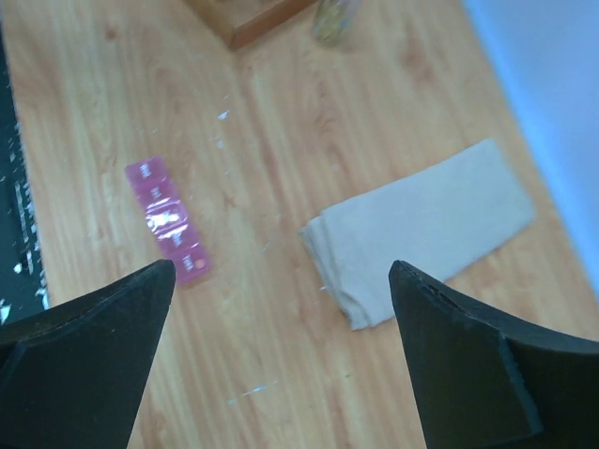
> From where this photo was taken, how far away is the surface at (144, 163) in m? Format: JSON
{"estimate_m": 0.402}
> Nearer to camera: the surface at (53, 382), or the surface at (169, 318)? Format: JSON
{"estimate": "surface at (53, 382)"}
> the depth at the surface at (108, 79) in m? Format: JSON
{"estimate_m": 0.440}
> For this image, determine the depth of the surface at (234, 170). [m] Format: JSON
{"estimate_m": 0.452}
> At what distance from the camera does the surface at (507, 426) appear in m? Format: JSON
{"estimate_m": 0.071}
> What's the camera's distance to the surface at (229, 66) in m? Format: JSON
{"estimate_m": 0.490}
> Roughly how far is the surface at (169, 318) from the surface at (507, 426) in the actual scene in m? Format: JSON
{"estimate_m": 0.369}
